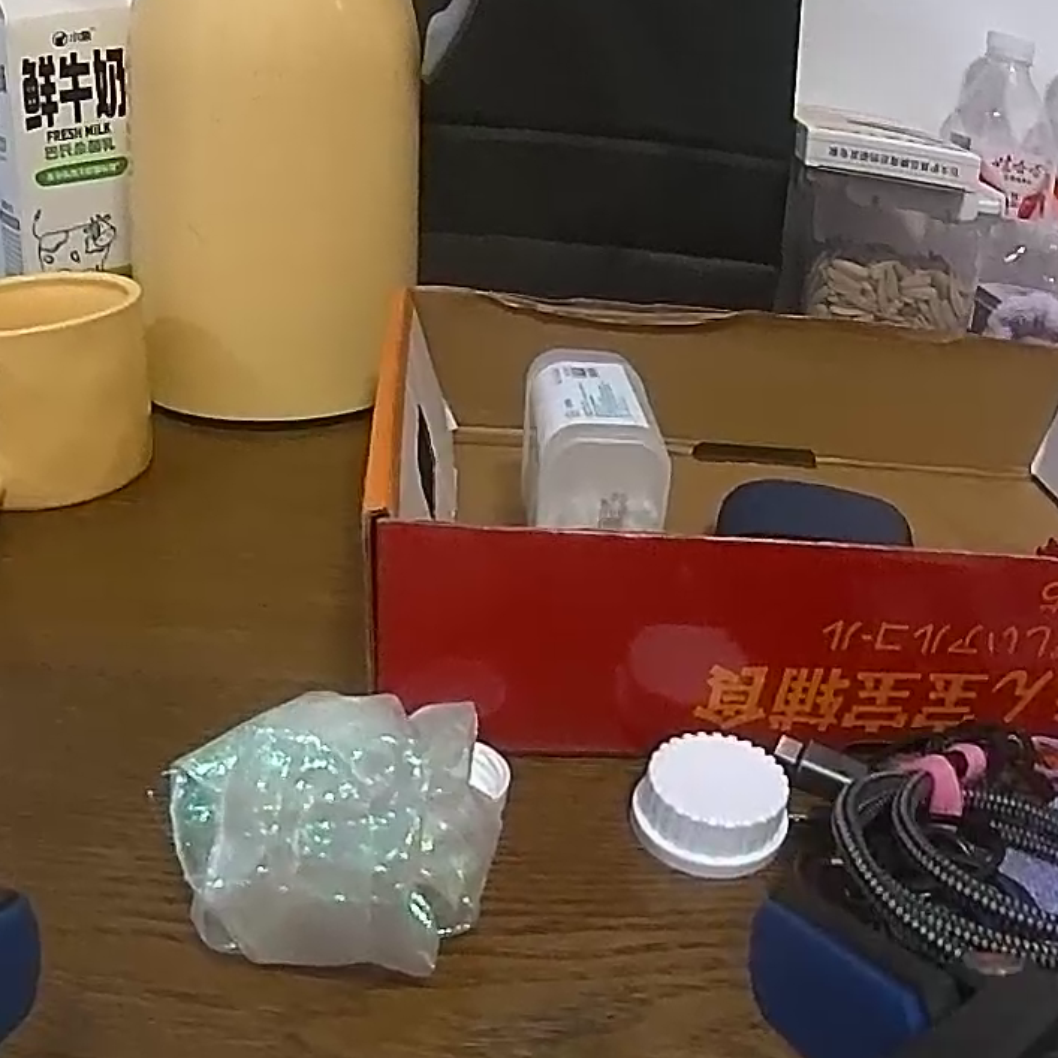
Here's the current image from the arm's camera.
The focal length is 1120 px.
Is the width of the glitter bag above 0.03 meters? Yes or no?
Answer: yes
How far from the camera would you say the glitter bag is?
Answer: Roughly 0.207 meters from the viewpoint.
